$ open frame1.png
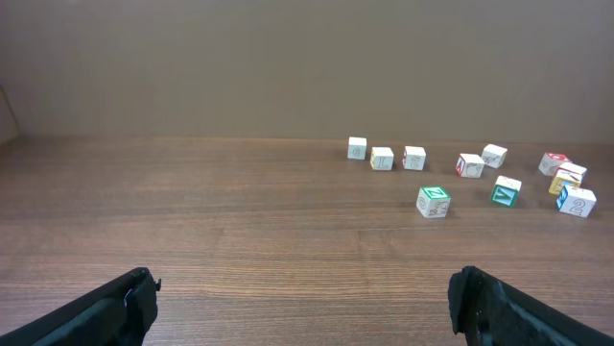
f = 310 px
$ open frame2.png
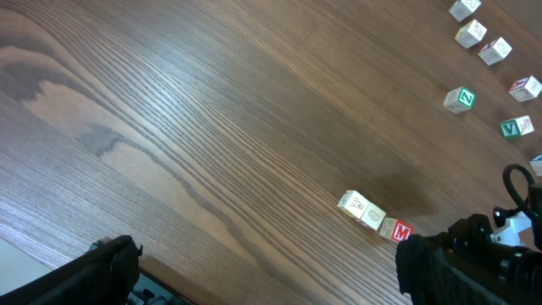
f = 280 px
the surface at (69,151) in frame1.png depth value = 54.8 cm
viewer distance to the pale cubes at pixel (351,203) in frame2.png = 39.3 cm
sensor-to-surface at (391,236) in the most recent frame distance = 39.5 cm
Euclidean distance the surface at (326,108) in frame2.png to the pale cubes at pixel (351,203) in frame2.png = 15.2 cm
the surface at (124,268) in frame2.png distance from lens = 8.8 cm
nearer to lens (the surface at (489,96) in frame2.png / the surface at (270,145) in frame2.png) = The surface at (270,145) in frame2.png
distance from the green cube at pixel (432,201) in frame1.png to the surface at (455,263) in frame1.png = 8.8 cm
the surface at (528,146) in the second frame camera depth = 50.4 cm
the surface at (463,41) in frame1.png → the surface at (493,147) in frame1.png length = 19.5 cm
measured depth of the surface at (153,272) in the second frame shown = 36.1 cm
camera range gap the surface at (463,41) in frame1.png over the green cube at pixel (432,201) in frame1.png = 14.5 cm
